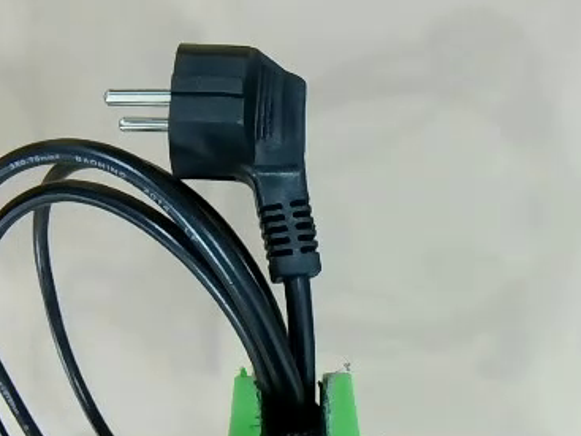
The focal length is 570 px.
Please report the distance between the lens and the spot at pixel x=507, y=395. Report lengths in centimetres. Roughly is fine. Looks like 30 cm.
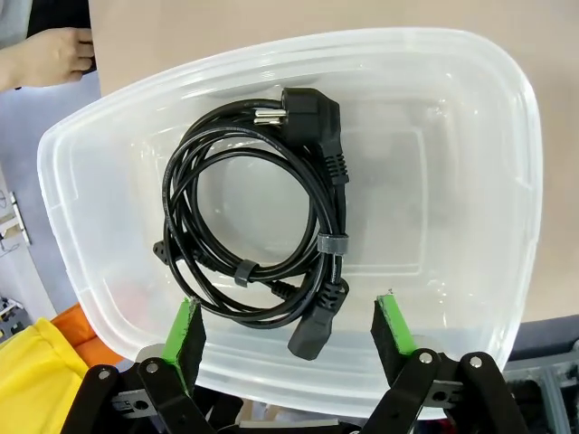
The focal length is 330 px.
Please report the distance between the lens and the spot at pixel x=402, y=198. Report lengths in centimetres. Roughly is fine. Looks like 24 cm.
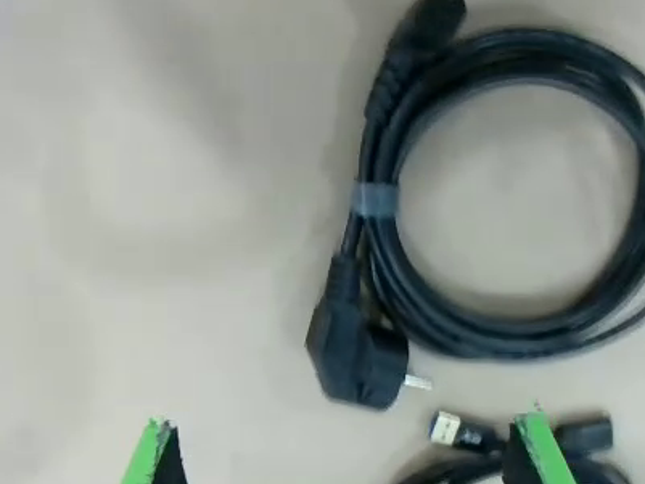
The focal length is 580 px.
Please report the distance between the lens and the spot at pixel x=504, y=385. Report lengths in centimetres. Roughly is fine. Looks like 27 cm.
